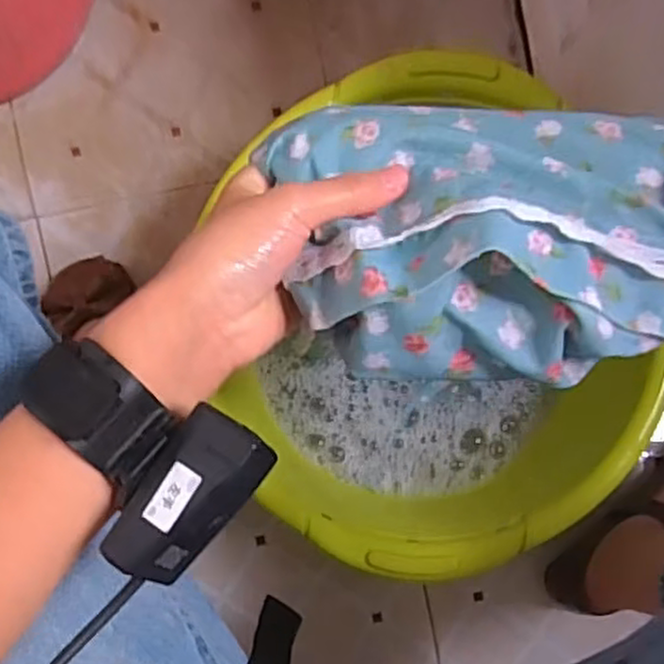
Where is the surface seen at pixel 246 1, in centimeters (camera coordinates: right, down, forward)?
(-8.1, -29.9, 75.3)

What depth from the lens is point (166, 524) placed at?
256 millimetres

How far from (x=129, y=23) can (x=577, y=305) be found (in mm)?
603

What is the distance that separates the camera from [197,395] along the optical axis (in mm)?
292

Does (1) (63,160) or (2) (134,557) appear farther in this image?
(1) (63,160)

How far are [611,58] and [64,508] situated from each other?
1.995 feet

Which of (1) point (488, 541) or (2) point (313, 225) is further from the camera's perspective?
(1) point (488, 541)

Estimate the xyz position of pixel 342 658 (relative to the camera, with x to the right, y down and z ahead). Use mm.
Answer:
(11, 325, 676)

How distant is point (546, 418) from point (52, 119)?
0.542 m

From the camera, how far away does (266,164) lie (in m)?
0.337

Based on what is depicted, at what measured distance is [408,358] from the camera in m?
0.314

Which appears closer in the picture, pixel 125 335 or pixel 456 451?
pixel 125 335

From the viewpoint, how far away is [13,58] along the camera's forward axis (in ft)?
2.211

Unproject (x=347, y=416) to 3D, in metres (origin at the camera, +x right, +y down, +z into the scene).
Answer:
(0.014, 0.079, 0.653)

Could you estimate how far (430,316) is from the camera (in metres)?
0.300

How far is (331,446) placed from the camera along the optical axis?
0.649m

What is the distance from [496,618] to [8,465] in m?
0.558

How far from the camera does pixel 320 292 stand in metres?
0.317

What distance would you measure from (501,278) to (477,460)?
0.374 m

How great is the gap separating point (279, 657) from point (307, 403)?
256mm

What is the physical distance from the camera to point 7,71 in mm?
683

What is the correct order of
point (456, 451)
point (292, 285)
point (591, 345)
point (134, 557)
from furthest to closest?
point (456, 451) > point (292, 285) > point (591, 345) > point (134, 557)

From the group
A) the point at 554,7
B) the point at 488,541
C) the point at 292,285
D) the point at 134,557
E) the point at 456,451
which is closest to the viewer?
the point at 134,557
